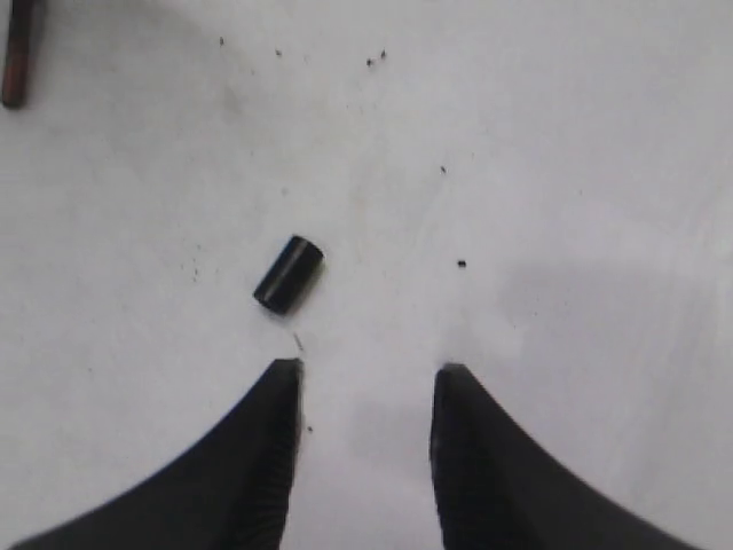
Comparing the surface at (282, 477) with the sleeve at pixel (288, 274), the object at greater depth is the sleeve at pixel (288, 274).
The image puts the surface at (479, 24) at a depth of thirty-one centimetres.
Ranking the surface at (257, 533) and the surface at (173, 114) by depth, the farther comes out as the surface at (173, 114).
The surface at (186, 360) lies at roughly twenty-five centimetres from the camera.
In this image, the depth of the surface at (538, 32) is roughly thirty-one centimetres.
